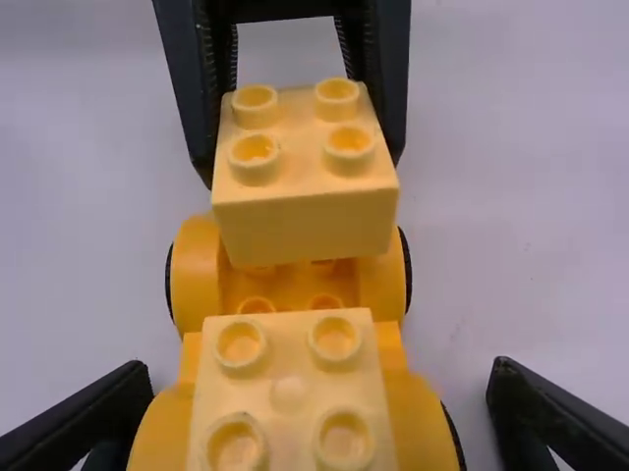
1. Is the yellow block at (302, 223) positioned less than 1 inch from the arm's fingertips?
No.
